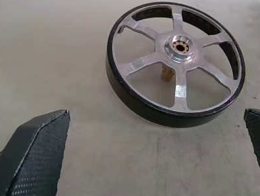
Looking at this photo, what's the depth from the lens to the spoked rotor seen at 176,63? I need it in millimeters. 136 mm.
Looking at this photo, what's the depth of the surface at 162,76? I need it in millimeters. 155 mm.
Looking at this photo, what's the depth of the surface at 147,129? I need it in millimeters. 137 mm.
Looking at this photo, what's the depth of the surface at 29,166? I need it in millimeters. 65 mm.
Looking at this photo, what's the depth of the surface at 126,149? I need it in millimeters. 129 mm.
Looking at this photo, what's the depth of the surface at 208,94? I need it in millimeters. 152 mm.
